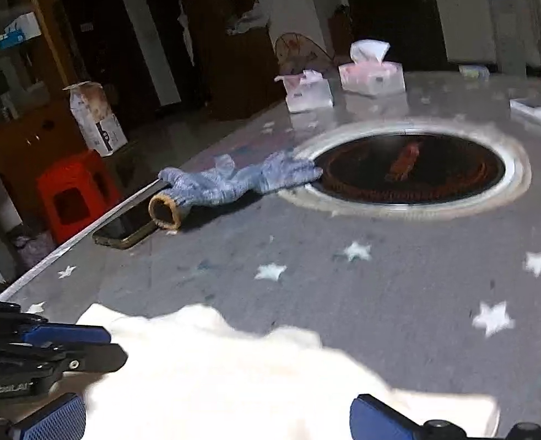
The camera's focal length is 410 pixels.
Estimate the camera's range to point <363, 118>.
0.65 m

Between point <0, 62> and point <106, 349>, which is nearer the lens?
point <106, 349>

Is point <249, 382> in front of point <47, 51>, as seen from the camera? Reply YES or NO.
YES

